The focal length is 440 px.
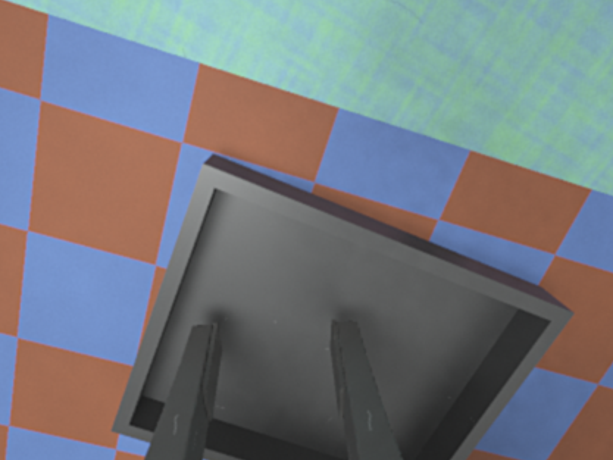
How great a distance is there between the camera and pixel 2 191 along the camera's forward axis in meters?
0.12

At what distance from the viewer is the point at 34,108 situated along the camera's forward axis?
11.5 cm

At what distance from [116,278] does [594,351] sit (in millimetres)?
159

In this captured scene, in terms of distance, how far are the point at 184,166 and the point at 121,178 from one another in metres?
0.02

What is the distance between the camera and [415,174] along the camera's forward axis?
0.13m

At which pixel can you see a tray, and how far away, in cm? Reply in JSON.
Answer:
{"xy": [282, 334], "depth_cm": 13.8}

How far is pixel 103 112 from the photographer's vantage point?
0.12 meters

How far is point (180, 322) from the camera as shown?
135mm

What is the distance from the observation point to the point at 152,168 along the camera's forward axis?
0.12 metres

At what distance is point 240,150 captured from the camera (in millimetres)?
122

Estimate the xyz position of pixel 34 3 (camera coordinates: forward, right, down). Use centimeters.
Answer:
(10.9, -6.9, -5.7)

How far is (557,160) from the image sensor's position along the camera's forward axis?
0.424ft

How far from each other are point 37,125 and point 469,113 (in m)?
0.12

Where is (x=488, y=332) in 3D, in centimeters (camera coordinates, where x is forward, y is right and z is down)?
(14.2, 5.8, 3.3)

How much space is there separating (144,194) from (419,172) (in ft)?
0.26
